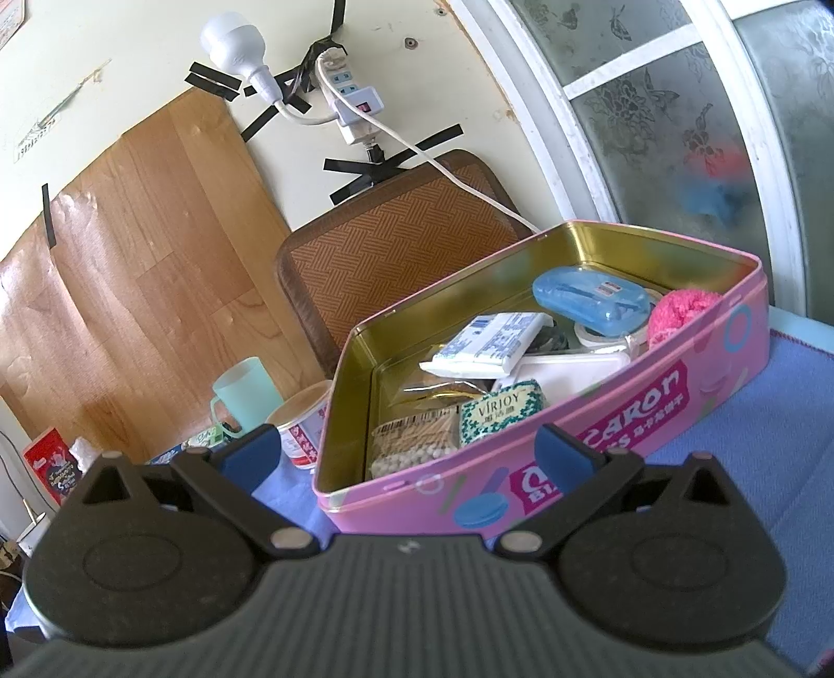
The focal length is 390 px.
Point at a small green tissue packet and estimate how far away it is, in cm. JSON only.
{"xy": [503, 412], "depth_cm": 23.1}
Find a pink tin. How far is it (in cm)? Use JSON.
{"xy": [626, 412], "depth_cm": 16.7}
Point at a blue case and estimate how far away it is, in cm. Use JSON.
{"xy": [589, 305], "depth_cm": 29.5}
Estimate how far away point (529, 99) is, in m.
0.519
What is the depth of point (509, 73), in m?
0.505
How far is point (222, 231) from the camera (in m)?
0.528
